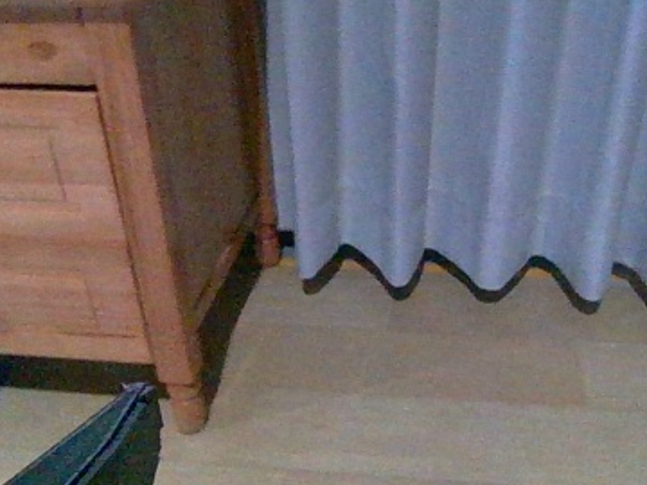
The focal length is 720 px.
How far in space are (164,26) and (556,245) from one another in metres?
0.582

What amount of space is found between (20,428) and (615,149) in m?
0.764

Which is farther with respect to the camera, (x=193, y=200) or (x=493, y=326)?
(x=493, y=326)

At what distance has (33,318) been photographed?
2.394 feet

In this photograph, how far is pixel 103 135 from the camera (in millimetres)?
615

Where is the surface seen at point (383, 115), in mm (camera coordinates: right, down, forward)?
(77, -160, 904)

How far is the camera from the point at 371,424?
830mm

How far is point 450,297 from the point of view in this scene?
1.033 meters

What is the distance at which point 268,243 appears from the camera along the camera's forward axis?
3.563 feet

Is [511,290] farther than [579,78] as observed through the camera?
Yes

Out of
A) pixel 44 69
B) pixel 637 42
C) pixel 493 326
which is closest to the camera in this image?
pixel 44 69

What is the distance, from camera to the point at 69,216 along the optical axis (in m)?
0.663

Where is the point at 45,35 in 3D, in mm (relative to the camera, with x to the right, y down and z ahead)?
(-215, -162, 579)

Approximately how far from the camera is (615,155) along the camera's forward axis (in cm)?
80.3

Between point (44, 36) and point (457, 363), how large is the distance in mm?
602

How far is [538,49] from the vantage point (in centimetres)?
79.6

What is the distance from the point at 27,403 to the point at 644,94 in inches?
31.95

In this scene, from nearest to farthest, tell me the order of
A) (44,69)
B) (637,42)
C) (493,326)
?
(44,69), (637,42), (493,326)

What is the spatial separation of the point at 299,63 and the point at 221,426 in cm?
43.1

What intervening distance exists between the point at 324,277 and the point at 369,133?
26.6 cm

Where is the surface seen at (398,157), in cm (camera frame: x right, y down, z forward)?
(9.5, -10.7, 90.0)

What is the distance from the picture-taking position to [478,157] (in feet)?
3.007
